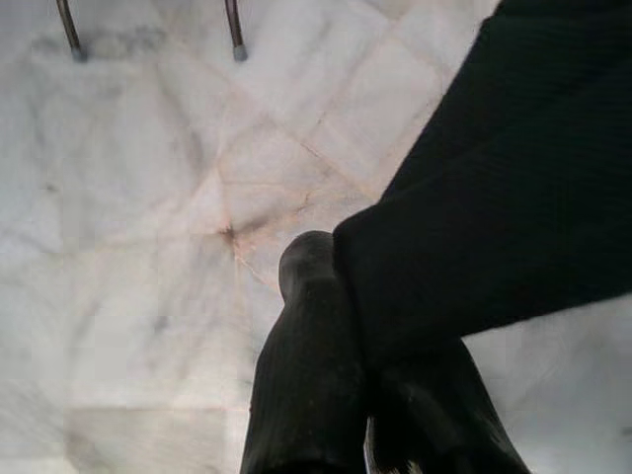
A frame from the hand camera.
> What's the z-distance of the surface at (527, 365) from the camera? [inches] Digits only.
23.7
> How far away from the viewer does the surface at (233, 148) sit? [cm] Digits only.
78.7
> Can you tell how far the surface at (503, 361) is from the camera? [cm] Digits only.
61.1
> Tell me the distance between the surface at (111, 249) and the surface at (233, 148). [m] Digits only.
0.332
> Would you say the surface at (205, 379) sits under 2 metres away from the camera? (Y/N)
Y
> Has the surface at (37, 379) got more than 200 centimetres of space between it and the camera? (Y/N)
N
